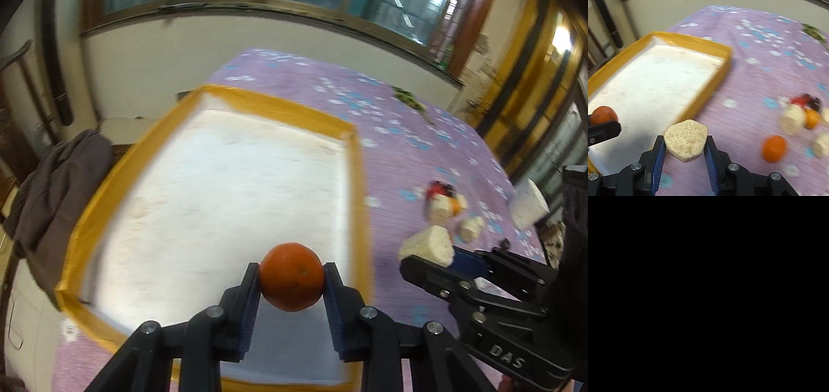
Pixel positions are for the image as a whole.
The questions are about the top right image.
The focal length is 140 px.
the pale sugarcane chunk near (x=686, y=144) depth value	9.8cm.
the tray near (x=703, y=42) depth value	29.2cm.
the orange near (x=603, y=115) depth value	11.6cm.
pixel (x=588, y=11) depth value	106.2cm.
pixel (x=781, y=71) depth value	27.3cm.
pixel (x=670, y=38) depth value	32.8cm.
